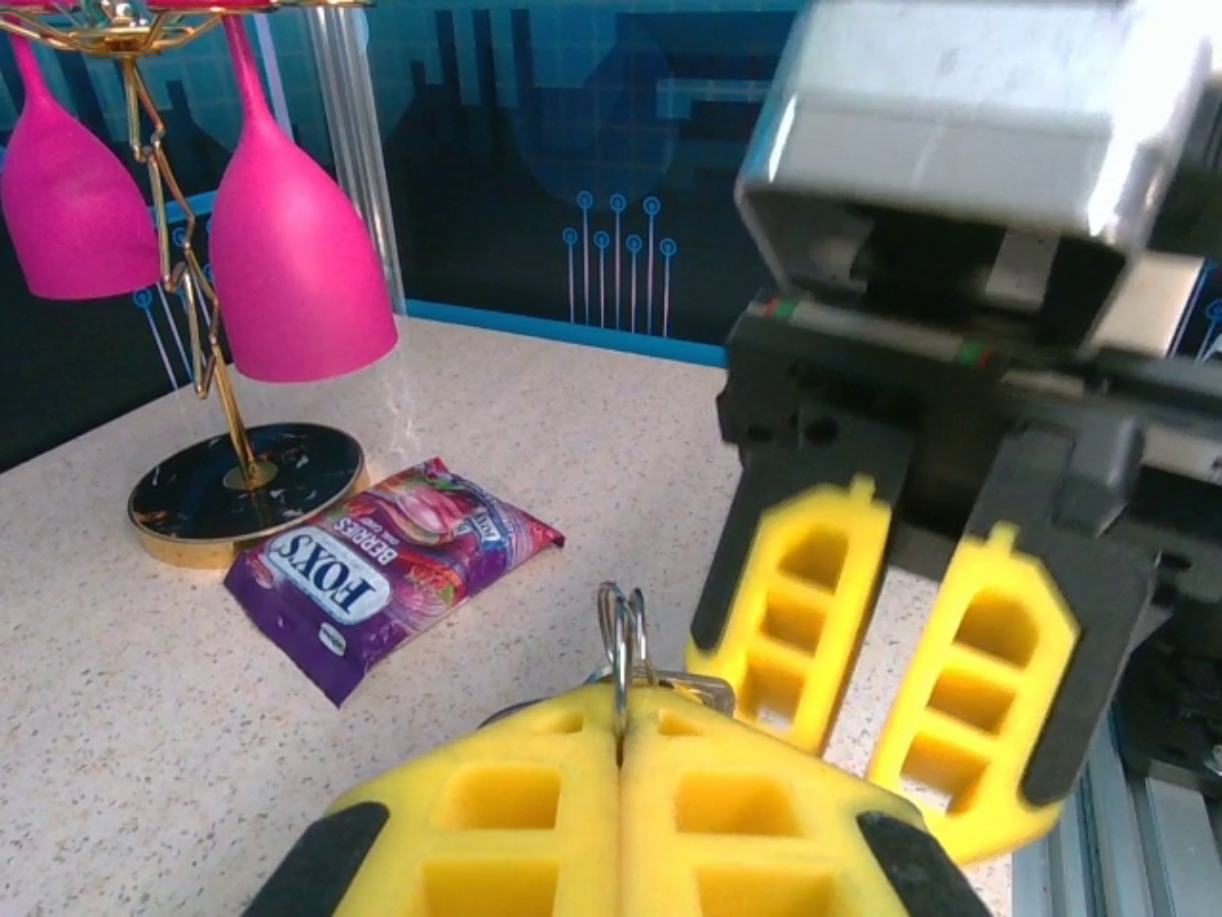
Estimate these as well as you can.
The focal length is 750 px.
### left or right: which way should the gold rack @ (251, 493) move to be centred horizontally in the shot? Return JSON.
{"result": "right"}

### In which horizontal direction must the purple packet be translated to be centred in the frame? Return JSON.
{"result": "right"}

